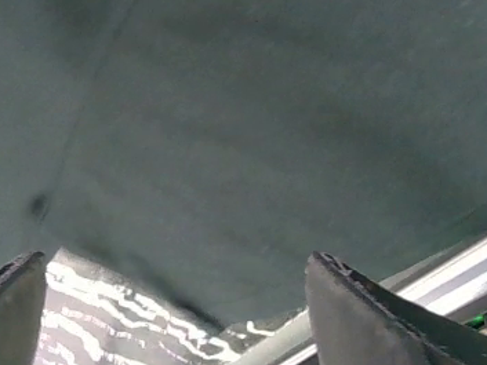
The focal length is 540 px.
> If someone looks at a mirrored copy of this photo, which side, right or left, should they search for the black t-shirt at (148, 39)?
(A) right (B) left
A
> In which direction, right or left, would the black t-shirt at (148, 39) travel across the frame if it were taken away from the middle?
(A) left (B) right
A
